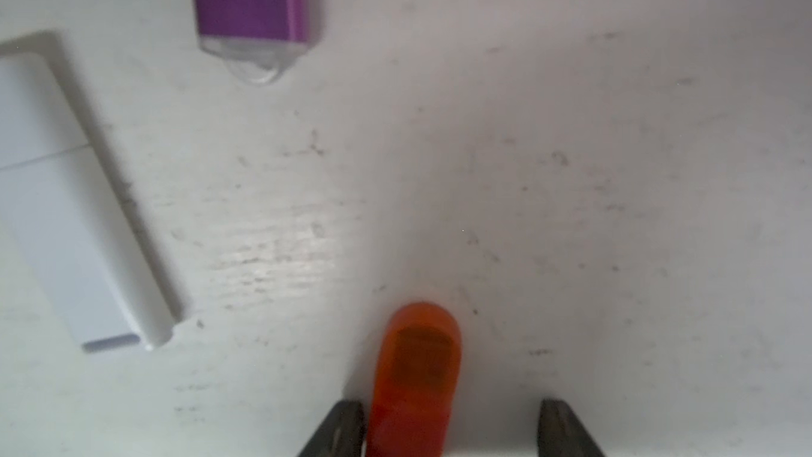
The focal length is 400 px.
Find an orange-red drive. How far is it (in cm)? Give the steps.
Position in the image: (417, 367)
Endpoints: (369, 420), (444, 435)
Apparent size = √((444 - 369)² + (435 - 420)²) = 76 px
Real size ≈ 1.6 cm
Distance = focal length × real size / apparent size = 400 × 1.6 / 76 = 8.4 cm
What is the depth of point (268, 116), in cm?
7.4
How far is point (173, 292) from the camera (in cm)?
8.6
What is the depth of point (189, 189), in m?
0.08
